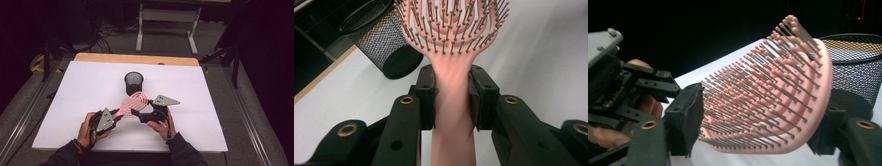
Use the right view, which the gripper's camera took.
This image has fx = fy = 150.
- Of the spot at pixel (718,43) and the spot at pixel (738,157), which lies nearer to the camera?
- the spot at pixel (738,157)
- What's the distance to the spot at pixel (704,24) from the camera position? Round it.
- 1.10 meters
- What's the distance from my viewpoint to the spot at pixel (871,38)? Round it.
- 0.18 meters
